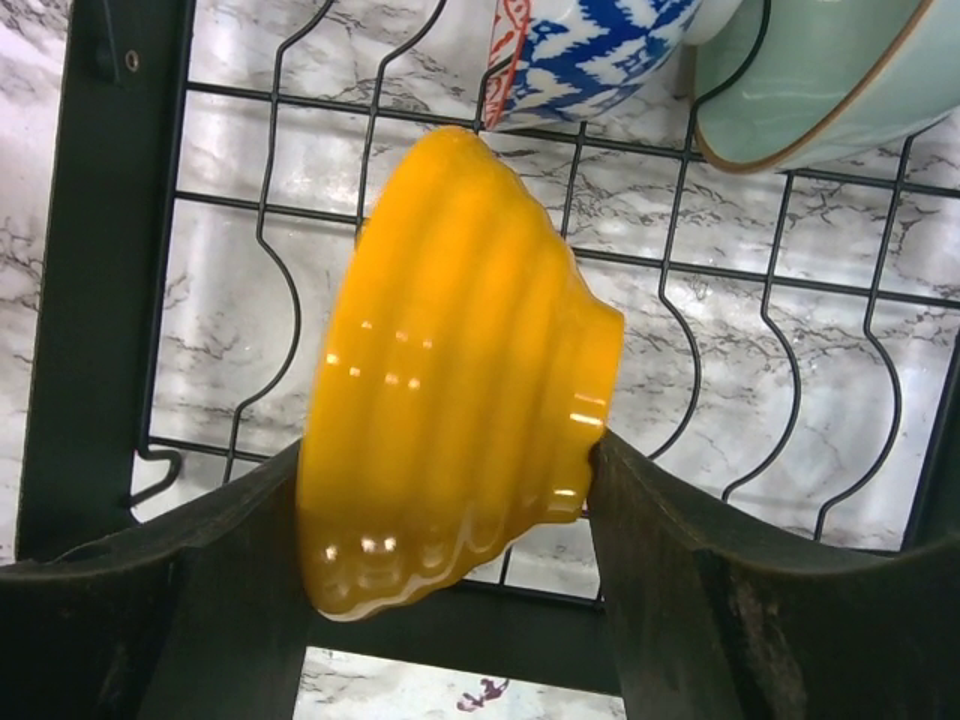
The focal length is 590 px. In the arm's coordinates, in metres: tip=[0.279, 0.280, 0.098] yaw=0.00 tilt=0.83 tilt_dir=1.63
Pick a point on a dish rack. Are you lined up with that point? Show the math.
Dish rack: at (128, 83)
Going straight down, the gripper lands at: (459, 440)
Error right in the picture ≈ -0.101 m
Error up in the picture ≈ 0.102 m
Picture right, in the arm's axes = (cos(yaw), sin(yaw)) = (cos(0.00), sin(0.00)) = (1.000, 0.000)
Picture up, in the arm's axes = (-sin(yaw), cos(yaw)) = (0.000, 1.000)
Move = error right * picture right + error up * picture up = -0.101 * (1.000, 0.000) + 0.102 * (0.000, 1.000) = (-0.101, 0.102) m
Goal = tip + move = (0.279, 0.280) + (-0.101, 0.102) = (0.178, 0.382) m
Length of the move = sqrt((-0.101)^2 + 0.102^2) = 0.144 m
Lined up (within 0.02 m)? 0.144 >= 0.02, so no
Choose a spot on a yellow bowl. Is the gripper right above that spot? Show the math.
Yellow bowl: at (471, 353)
Going straight down, the gripper lands at: (459, 440)
Error right in the picture ≈ 0.006 m
Error up in the picture ≈ 0.023 m
Picture right, in the arm's axes = (cos(yaw), sin(yaw)) = (cos(0.00), sin(0.00)) = (1.000, 0.000)
Picture up, in the arm's axes = (-sin(yaw), cos(yaw)) = (0.000, 1.000)
Move = error right * picture right + error up * picture up = 0.006 * (1.000, 0.000) + 0.023 * (0.000, 1.000) = (0.006, 0.023) m
Goal = tip + move = (0.279, 0.280) + (0.006, 0.023) = (0.285, 0.303) m
Length of the move = sqrt(0.006^2 + 0.023^2) = 0.024 m
Lined up (within 0.02 m)? 0.024 >= 0.02, so no
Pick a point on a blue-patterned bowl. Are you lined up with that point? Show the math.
Blue-patterned bowl: at (581, 56)
Going straight down, the gripper lands at: (459, 440)
Error right in the picture ≈ 0.029 m
Error up in the picture ≈ 0.089 m
Picture right, in the arm's axes = (cos(yaw), sin(yaw)) = (cos(0.00), sin(0.00)) = (1.000, 0.000)
Picture up, in the arm's axes = (-sin(yaw), cos(yaw)) = (0.000, 1.000)
Move = error right * picture right + error up * picture up = 0.029 * (1.000, 0.000) + 0.089 * (0.000, 1.000) = (0.029, 0.089) m
Goal = tip + move = (0.279, 0.280) + (0.029, 0.089) = (0.308, 0.369) m
Length of the move = sqrt(0.029^2 + 0.089^2) = 0.094 m
Lined up (within 0.02 m)? 0.094 >= 0.02, so no
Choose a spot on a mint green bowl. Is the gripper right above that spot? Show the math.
Mint green bowl: at (881, 96)
Going straight down, the gripper lands at: (459, 440)
Error right in the picture ≈ 0.090 m
Error up in the picture ≈ 0.075 m
Picture right, in the arm's axes = (cos(yaw), sin(yaw)) = (cos(0.00), sin(0.00)) = (1.000, 0.000)
Picture up, in the arm's axes = (-sin(yaw), cos(yaw)) = (0.000, 1.000)
Move = error right * picture right + error up * picture up = 0.090 * (1.000, 0.000) + 0.075 * (0.000, 1.000) = (0.090, 0.075) m
Goal = tip + move = (0.279, 0.280) + (0.090, 0.075) = (0.369, 0.355) m
Length of the move = sqrt(0.090^2 + 0.075^2) = 0.117 m
Lined up (within 0.02 m)? 0.117 >= 0.02, so no
